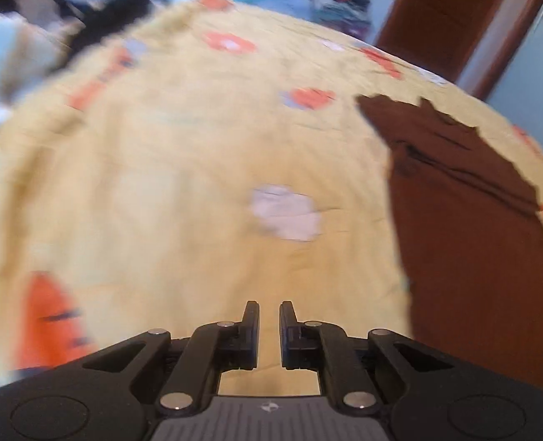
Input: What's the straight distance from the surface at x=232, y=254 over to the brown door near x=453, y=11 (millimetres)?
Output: 2914
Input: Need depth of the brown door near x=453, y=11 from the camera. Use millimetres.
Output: 1869
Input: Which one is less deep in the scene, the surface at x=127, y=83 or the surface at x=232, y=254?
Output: surface at x=232, y=254
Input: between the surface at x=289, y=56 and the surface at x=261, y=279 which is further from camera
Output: surface at x=289, y=56
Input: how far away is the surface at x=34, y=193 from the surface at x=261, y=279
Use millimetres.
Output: 220
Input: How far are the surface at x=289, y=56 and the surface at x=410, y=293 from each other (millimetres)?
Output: 466
